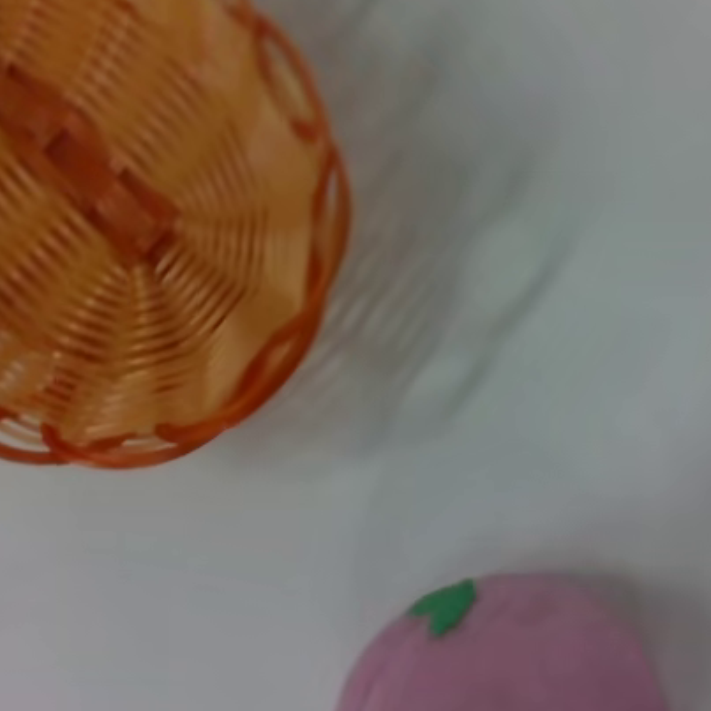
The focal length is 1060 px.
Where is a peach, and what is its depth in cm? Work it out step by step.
Location: (503, 655)
Edge pixels: (373, 642), (641, 642)
Apparent size = 641 - 373 = 268 px
Real size: about 5.0 cm
Distance = focal length * real size / apparent size = 1060 * 5.0 / 268 = 19.8 cm
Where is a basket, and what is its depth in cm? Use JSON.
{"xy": [44, 156], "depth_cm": 27.2}
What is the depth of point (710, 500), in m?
0.22
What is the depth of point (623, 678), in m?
0.19
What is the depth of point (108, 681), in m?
0.25
